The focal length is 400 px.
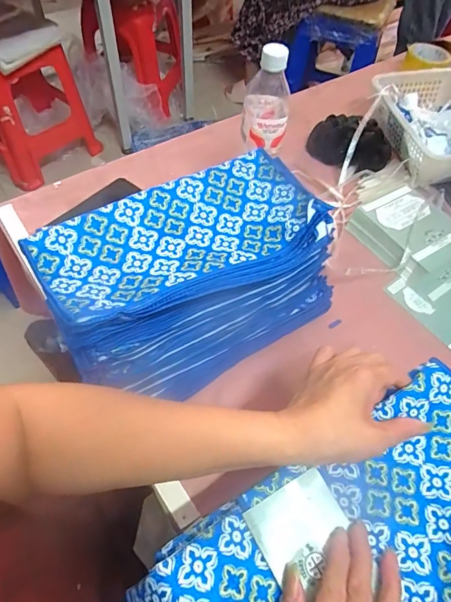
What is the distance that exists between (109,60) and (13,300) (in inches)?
43.57

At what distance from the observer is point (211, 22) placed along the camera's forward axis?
245.1 centimetres

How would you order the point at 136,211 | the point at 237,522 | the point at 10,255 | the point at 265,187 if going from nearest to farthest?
the point at 237,522
the point at 136,211
the point at 265,187
the point at 10,255

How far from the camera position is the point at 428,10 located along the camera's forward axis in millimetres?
1854

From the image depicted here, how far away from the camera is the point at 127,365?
403mm

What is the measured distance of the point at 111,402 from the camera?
30.5 cm

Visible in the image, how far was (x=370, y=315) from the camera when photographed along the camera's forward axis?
56.5 centimetres

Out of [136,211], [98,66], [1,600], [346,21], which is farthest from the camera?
[98,66]

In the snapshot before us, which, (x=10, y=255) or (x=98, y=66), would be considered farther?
(x=98, y=66)

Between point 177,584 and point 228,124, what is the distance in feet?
2.421

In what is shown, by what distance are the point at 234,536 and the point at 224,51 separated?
8.147 ft

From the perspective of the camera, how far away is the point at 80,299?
362mm

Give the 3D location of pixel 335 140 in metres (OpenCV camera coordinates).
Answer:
(0.198, -0.287, 0.715)

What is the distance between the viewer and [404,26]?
2.122 meters

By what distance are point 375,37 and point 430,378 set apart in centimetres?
170.4

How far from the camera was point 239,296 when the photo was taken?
1.487ft

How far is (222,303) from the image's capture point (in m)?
0.444

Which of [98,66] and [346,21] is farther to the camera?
[98,66]

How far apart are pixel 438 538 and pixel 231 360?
0.867 feet

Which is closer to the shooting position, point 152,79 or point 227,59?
point 152,79

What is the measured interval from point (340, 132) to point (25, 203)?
0.545m

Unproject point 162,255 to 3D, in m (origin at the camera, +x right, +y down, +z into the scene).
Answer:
(-0.067, -0.048, 0.426)

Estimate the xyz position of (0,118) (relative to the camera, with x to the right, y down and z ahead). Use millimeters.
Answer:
(-815, -659, 1444)
